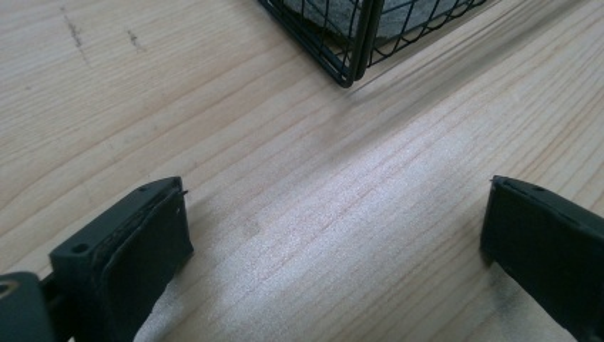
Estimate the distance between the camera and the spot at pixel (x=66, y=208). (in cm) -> 10.2cm
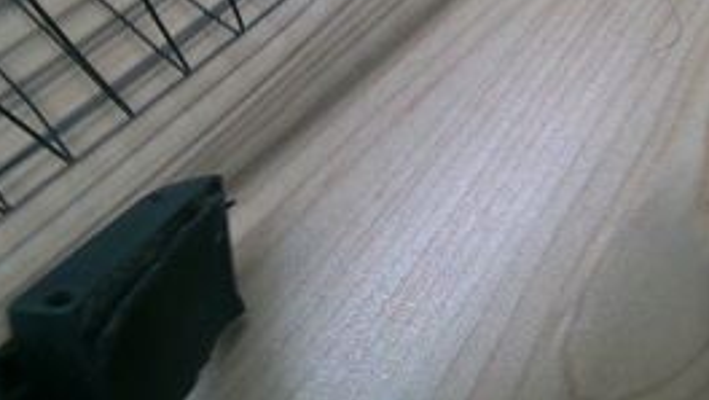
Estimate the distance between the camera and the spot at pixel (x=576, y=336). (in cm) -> 9.2cm
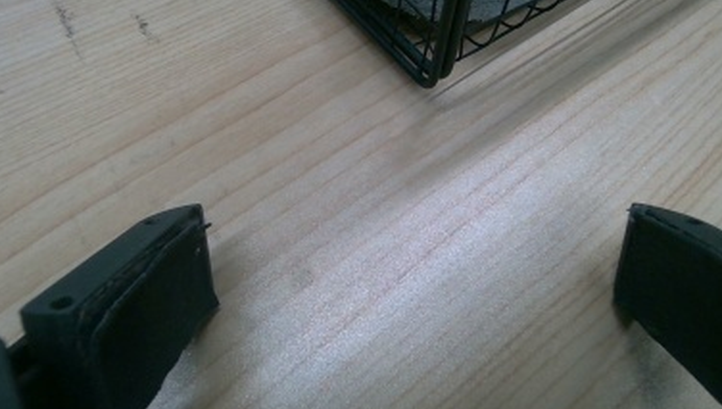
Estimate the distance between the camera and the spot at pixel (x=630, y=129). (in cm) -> 11.5cm
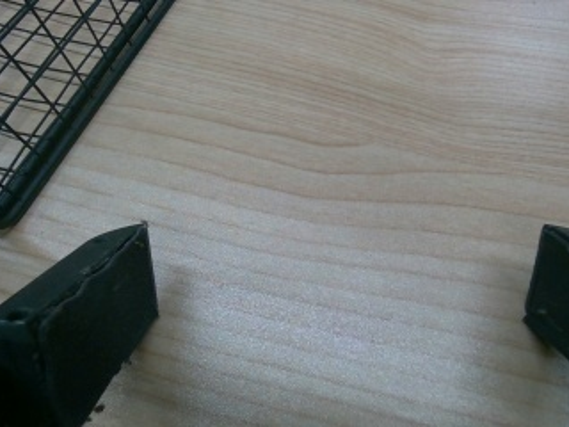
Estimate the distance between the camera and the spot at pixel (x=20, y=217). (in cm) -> 11.1cm
